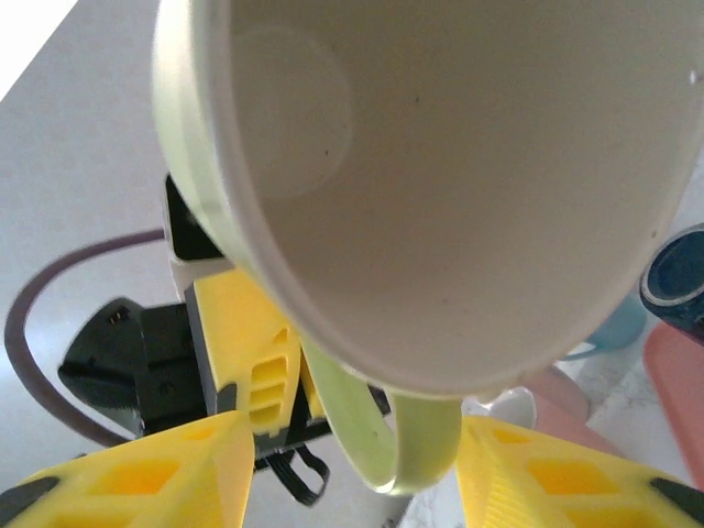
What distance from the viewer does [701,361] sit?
368 mm

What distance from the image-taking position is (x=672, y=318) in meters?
0.32

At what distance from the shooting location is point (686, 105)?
0.07 m

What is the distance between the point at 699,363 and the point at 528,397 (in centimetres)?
14.6

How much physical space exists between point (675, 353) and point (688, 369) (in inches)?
0.82

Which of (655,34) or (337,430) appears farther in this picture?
(337,430)

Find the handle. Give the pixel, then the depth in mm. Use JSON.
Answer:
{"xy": [424, 440], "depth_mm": 73}

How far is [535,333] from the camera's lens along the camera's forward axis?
67 mm

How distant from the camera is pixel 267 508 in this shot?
29.40 inches

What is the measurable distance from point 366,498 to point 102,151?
743mm

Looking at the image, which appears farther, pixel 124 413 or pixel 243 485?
pixel 124 413

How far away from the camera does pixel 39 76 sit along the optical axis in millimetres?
678

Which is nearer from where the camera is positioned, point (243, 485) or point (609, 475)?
point (609, 475)

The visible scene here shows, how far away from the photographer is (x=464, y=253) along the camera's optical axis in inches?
3.40

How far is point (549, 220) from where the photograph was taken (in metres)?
0.08

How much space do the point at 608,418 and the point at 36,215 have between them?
2.765 ft

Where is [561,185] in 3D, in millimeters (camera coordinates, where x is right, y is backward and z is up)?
(40, -82, 16)

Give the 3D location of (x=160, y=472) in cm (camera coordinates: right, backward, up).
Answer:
(-3.2, -7.1, -3.4)
